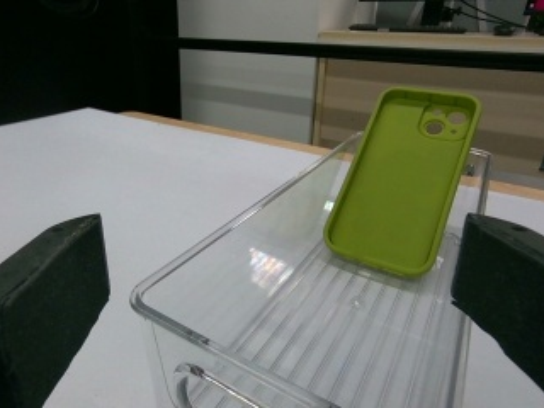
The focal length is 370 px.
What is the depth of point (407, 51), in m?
1.006
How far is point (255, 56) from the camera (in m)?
1.599
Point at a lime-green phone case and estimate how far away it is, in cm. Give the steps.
Pixel: (391, 208)
Endpoints: (354, 161), (455, 192)
Size in the image = sqrt((455 - 354)^2 + (192 - 161)^2) = 106 px
Real size ≈ 7.4 cm
Distance = focal length * real size / size in the image = 370 * 7.4 / 106 = 25.8 cm
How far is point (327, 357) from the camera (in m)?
0.187
